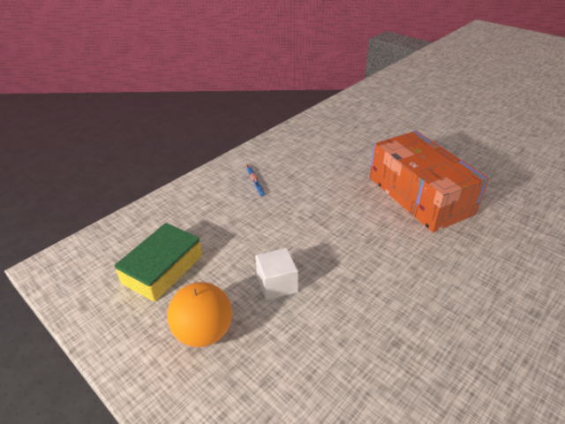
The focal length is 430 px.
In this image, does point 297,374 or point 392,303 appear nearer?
point 297,374

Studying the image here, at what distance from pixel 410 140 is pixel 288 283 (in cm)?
33.7

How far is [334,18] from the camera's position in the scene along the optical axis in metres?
2.58

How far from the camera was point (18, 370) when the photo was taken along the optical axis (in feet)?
4.43

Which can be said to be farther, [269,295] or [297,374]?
[269,295]

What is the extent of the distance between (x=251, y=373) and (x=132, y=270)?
0.658ft

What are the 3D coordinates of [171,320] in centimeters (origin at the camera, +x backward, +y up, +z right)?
(-47.8, -11.9, -12.2)

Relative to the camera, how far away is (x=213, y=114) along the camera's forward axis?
2625 mm

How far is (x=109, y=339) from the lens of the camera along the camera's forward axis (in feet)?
1.70

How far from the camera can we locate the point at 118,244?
0.64 metres

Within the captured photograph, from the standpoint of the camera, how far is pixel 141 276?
546 mm

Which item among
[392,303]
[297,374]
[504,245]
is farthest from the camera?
[504,245]

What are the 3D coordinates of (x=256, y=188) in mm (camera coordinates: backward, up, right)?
(-736, 40, -44)

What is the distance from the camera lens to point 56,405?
1264 millimetres

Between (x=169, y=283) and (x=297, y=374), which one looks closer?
(x=297, y=374)

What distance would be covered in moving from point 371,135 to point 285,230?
32.7 centimetres

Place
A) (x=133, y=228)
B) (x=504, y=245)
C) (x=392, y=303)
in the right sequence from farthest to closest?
(x=133, y=228) > (x=504, y=245) > (x=392, y=303)

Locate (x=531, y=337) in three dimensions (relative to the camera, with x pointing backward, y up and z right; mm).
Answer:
(-512, -148, 293)

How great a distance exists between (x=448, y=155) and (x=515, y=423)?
0.39 meters

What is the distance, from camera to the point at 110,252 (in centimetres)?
63.1

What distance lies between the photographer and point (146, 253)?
57.8cm

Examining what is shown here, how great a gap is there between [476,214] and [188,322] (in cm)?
47.1

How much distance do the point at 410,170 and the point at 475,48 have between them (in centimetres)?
78.7
